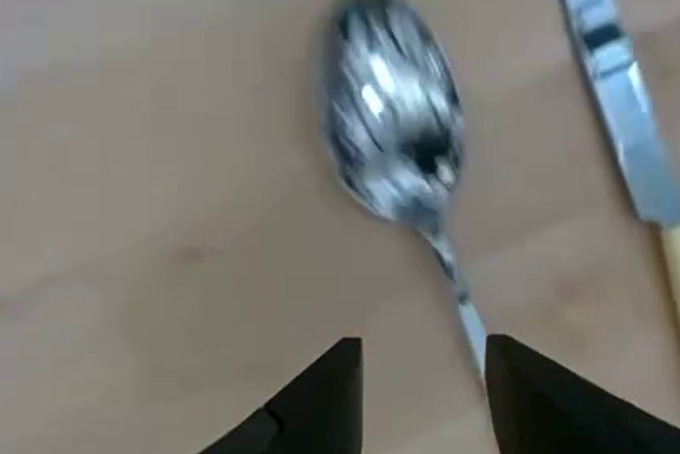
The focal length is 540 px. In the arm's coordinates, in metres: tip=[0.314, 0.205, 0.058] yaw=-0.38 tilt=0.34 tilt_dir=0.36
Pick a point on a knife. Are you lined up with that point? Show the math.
Knife: at (633, 136)
Spot straight below the gripper: (352, 295)
Error right in the image ≈ 0.098 m
Error up in the image ≈ 0.051 m
Image right, in the arm's axes = (cos(yaw), sin(yaw)) = (cos(-0.38), sin(-0.38)) = (0.929, -0.371)
Image up, in the arm's axes = (-sin(yaw), cos(yaw)) = (0.371, 0.929)
Move = error right * image right + error up * image up = 0.098 * (0.929, -0.371) + 0.051 * (0.371, 0.929) = (0.110, 0.011) m
Target = tip + move = (0.314, 0.205) + (0.110, 0.011) = (0.424, 0.216) m
Length of the move = sqrt(0.110^2 + 0.011^2) = 0.111 m
Lined up (within 0.02 m)? 0.111 >= 0.02, so no
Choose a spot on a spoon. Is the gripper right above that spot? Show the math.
Spoon: at (399, 111)
Spot straight below the gripper: (352, 295)
Error right in the image ≈ 0.007 m
Error up in the image ≈ 0.053 m
Image right, in the arm's axes = (cos(yaw), sin(yaw)) = (cos(-0.38), sin(-0.38)) = (0.929, -0.371)
Image up, in the arm's axes = (-sin(yaw), cos(yaw)) = (0.371, 0.929)
Move = error right * image right + error up * image up = 0.007 * (0.929, -0.371) + 0.053 * (0.371, 0.929) = (0.026, 0.047) m
Target = tip + move = (0.314, 0.205) + (0.026, 0.047) = (0.340, 0.252) m
Length of the move = sqrt(0.026^2 + 0.047^2) = 0.054 m
Lined up (within 0.02 m)? 0.054 >= 0.02, so no
